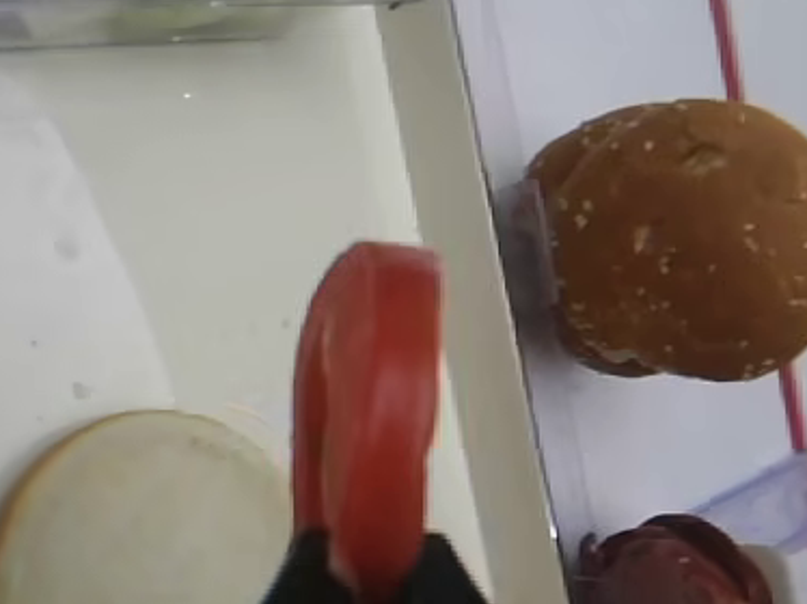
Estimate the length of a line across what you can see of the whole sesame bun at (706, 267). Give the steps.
True size ≈ 8.3 cm
Edge pixels: (673, 101), (729, 380)
Apparent size = √((729 - 673)² + (380 - 101)²) = 285 px
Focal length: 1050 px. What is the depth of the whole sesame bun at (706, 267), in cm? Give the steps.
Depth = focal length × true size / apparent size = 1050 × 8.3 / 285 = 30.6 cm
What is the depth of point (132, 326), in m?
0.273
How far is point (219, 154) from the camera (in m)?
0.293
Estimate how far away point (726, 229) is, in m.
0.297
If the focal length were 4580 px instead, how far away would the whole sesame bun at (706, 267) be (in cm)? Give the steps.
Depth = focal length × true size / apparent size = 4580 × 8.3 / 285 = 133.4 cm
